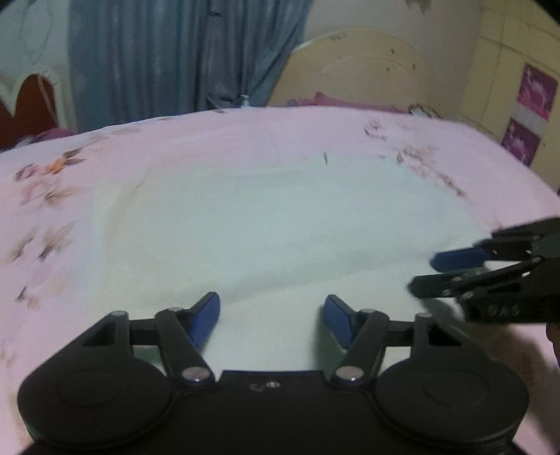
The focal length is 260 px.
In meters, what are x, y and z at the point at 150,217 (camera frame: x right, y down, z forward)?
(-0.107, -0.016, 0.206)

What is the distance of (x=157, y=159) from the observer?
28.5 centimetres

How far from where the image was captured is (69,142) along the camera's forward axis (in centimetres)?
31.0

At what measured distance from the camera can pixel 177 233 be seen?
197mm

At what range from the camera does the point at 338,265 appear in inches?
7.42

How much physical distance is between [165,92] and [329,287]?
143.4 centimetres

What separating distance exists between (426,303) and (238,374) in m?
0.170

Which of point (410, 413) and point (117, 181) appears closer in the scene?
point (410, 413)

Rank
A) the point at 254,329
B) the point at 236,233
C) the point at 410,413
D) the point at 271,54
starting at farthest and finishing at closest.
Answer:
the point at 271,54
the point at 236,233
the point at 254,329
the point at 410,413

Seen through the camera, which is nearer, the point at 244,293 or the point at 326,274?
the point at 244,293

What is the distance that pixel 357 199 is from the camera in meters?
0.263

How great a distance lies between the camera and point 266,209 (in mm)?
233

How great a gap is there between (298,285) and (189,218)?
107mm

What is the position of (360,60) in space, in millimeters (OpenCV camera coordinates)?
(581, -1197, 1407)

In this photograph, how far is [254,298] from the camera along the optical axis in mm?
160

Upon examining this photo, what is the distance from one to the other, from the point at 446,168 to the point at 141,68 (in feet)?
4.654

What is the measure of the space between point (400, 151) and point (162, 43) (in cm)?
130.6

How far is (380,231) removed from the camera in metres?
0.226

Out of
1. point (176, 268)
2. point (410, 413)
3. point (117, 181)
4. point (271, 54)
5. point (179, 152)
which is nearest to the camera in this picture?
point (410, 413)

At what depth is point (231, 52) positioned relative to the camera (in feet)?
3.845

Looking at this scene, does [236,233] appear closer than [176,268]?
No

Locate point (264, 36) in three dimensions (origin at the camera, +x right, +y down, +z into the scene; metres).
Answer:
(-0.063, -1.130, 1.162)

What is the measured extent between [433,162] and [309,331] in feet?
1.332
